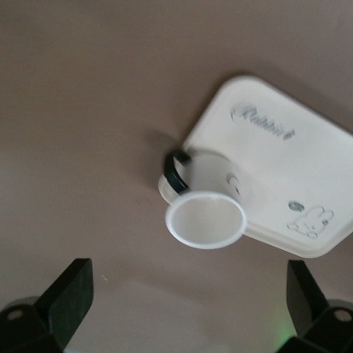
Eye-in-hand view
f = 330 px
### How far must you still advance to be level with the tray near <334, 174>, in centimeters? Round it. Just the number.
31

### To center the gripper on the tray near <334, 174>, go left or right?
right

